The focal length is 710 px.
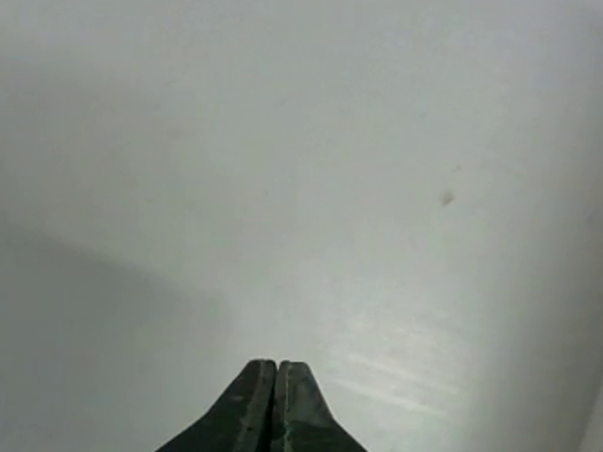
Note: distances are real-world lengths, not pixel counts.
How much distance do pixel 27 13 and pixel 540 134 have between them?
0.562 ft

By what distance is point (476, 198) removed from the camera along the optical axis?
23.8 cm

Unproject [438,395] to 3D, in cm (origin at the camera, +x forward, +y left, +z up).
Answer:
(23.2, -4.6, -5.7)

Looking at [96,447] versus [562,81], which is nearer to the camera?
[96,447]

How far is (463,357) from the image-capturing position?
234mm

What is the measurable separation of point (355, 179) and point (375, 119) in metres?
0.021

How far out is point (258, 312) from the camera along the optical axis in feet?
0.747

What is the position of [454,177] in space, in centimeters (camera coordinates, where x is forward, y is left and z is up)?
(23.8, -5.1, 1.6)

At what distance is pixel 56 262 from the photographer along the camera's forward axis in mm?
222

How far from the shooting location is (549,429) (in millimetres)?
235

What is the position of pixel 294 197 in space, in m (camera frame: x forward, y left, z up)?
(0.232, 0.002, 0.009)

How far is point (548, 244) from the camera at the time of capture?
0.240 metres

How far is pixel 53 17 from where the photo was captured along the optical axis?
0.228 metres

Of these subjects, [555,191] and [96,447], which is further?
[555,191]

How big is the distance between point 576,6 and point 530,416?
0.141m

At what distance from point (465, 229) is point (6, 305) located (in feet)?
0.495

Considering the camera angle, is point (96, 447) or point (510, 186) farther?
point (510, 186)

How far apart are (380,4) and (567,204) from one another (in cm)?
9.2

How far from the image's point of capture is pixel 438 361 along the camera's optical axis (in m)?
0.233

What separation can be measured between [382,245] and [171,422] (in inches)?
3.53

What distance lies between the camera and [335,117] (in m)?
0.235
